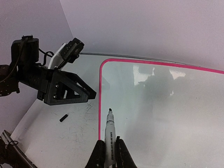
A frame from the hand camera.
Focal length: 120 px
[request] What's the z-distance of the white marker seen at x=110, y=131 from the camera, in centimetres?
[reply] 10.2
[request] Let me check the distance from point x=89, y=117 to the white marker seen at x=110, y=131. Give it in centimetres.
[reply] 38.2
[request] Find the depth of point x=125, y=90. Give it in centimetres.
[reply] 23.9
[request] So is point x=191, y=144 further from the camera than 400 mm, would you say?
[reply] No.
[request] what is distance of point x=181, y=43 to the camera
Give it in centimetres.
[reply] 51.7
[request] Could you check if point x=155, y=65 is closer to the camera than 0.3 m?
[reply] Yes.
